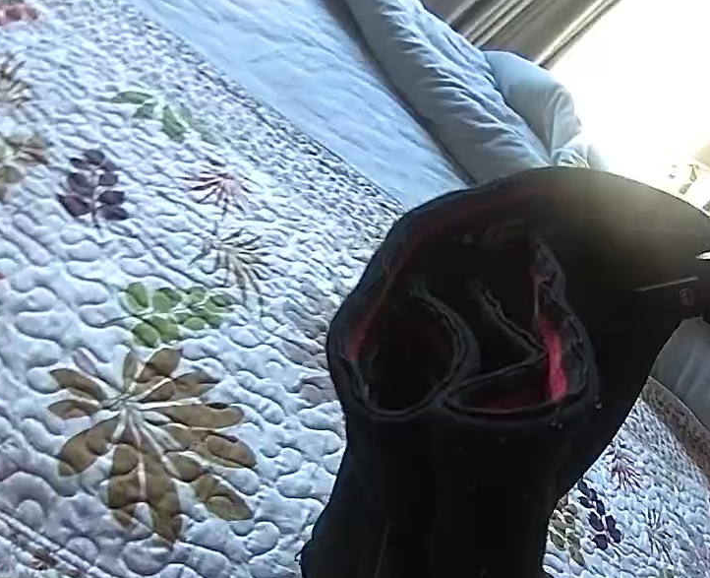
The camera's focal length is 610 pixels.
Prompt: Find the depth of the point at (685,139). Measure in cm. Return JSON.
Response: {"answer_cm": 205}

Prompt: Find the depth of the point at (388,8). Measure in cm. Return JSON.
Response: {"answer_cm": 120}

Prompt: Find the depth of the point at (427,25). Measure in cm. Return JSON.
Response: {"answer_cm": 132}

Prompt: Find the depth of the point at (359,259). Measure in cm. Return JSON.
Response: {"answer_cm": 66}

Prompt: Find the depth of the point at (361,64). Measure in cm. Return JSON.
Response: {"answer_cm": 115}

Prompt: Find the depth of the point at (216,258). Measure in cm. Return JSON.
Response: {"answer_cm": 50}

